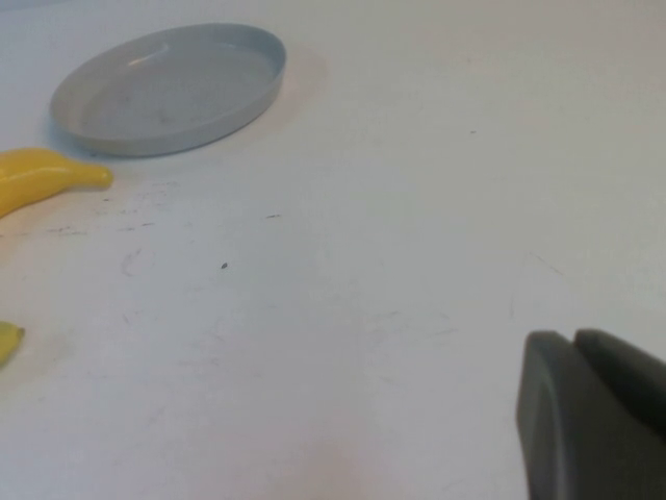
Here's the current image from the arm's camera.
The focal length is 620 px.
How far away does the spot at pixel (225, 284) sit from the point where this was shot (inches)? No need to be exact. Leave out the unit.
13

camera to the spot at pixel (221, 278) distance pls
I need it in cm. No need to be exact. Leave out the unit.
33

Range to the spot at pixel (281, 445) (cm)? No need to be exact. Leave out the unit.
25

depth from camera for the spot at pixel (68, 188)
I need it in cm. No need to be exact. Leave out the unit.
41

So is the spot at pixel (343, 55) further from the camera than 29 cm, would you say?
yes

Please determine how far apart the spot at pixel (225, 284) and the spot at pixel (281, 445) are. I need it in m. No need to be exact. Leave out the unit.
0.10

